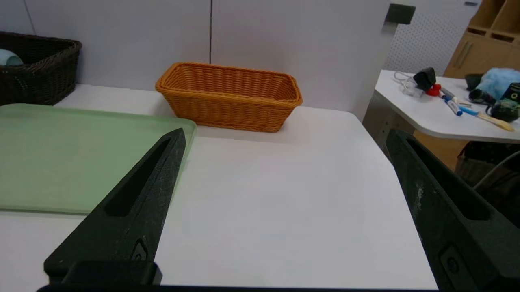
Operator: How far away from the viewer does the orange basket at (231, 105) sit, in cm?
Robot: about 52.3 cm
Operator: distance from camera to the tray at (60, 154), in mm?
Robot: about 428 mm
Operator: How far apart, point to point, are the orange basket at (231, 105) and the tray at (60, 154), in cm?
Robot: about 30.1 cm
